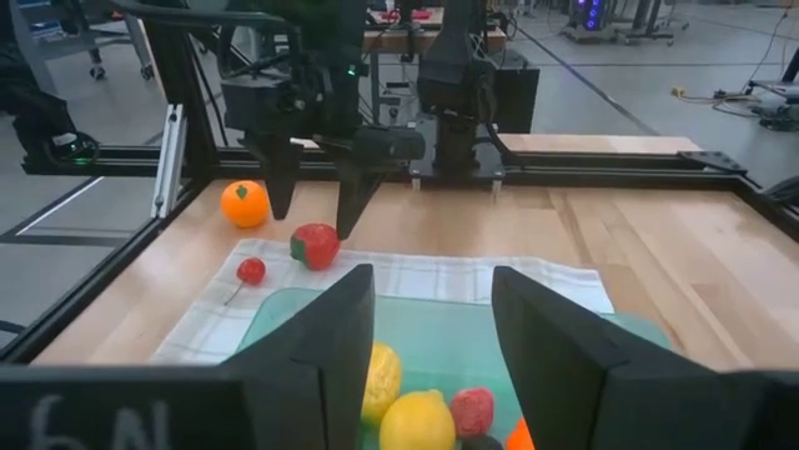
Input: Should the gripper go up or down in the onboard camera view so it's aimed squarely at the yellow lemon at 417,426?
Output: down
Input: How far is the yellow lemon at 417,426 in front of your fingers, counting only the gripper's forward direction? Use centimeters. Number only.
Output: 7.7
